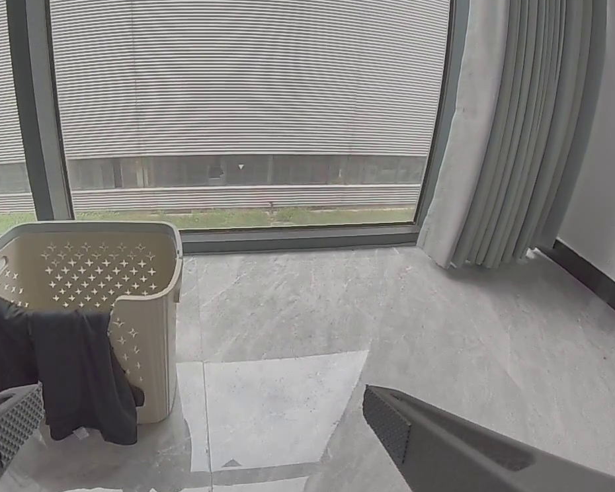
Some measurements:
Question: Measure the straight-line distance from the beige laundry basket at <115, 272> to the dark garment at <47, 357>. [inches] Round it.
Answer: around 11 inches

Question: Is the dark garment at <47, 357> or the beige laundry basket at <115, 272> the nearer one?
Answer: the dark garment

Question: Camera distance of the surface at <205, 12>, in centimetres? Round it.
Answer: around 89 centimetres

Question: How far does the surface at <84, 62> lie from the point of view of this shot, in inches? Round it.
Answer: around 32 inches

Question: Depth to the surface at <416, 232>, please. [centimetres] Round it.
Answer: around 152 centimetres

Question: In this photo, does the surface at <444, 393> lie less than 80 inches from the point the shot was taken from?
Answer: yes

